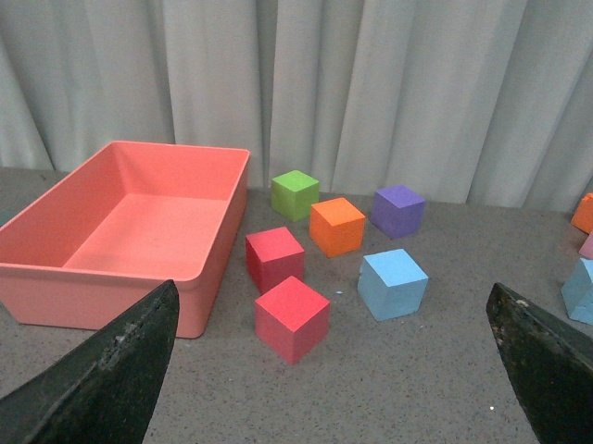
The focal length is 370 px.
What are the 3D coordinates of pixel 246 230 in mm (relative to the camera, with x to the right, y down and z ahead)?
(-81, 5, 611)

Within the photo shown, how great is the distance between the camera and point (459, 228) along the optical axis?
649mm

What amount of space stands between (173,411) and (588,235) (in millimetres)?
727

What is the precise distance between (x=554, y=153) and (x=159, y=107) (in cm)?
72.7

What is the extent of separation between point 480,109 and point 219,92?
17.40 inches

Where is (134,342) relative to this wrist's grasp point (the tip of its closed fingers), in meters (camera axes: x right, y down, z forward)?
(-0.044, 0.005, -0.026)

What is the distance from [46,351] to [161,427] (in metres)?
0.17

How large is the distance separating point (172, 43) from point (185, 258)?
35.1 cm

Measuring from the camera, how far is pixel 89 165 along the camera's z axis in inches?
21.93

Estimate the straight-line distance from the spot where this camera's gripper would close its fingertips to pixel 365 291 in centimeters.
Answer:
38.6

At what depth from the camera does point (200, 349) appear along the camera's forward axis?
408 millimetres

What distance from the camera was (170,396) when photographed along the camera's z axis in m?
0.36

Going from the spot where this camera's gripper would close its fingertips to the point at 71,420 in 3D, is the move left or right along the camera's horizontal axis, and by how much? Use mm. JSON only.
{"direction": "left", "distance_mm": 47}

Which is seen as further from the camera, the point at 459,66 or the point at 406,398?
the point at 459,66

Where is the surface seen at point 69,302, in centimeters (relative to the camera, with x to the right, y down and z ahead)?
(-24.1, 8.0, 39.0)

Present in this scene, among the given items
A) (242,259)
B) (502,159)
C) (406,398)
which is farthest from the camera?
(502,159)

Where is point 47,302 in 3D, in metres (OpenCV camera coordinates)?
(-0.266, 0.081, 0.393)

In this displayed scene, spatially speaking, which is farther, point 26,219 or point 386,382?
point 26,219

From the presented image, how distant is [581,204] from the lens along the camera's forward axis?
0.66 meters

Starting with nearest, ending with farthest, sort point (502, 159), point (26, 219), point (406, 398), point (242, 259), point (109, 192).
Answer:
1. point (406, 398)
2. point (26, 219)
3. point (242, 259)
4. point (109, 192)
5. point (502, 159)

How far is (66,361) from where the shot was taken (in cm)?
6.8

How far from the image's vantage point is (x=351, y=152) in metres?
0.67

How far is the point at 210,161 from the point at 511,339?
0.60 meters

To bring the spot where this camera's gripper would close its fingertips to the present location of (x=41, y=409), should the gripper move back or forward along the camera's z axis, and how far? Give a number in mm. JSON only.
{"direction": "back", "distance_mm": 44}

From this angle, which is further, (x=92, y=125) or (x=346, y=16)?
(x=92, y=125)

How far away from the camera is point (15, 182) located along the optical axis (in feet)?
2.30

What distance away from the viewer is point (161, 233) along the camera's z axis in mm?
585
